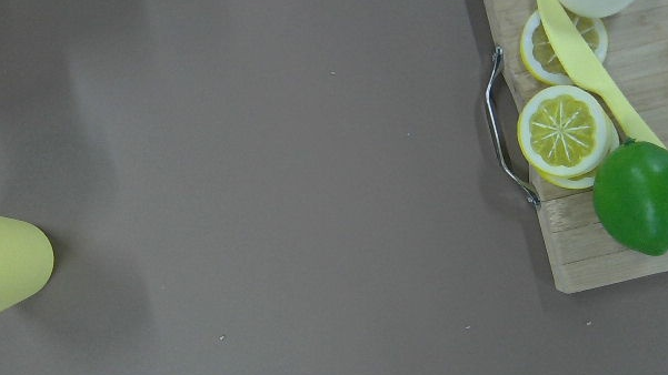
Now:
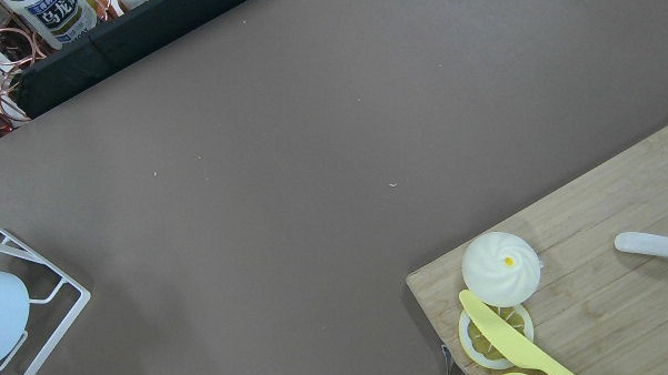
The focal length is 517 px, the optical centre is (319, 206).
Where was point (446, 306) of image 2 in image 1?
[517, 3]
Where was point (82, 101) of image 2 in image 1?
out of view
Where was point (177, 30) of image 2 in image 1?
out of view
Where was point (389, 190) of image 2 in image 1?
out of view
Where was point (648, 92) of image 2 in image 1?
out of view
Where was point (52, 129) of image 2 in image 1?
out of view
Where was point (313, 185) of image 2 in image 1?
out of view
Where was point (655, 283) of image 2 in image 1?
out of view
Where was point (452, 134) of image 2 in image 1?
out of view
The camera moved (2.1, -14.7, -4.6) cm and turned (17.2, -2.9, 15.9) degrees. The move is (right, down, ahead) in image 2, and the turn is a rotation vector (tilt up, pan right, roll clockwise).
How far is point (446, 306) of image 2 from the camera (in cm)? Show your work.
Match in image 1: (517, 3)
Lens distortion: small
Corrected for the turn = (517, 3) rotated by (-17.2, 2.9, -15.9) degrees = (491, 118)
Shift in y = 118 - 306 = -188 px
Pixels from centre = 118 - 206 = -88 px
Depth = (focal length × move down - pixels from centre × move ahead) / shift = (517 × (-14.7) - (-88) × (-4.6)) / (-188) = (-7599.9 - 404.8) / (-188) = -8004.7 / (-188) = 42.6 cm
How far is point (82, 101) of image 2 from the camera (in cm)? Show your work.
Match in image 1: out of view, so can't triangulate
Depth ≈ 54.8 cm
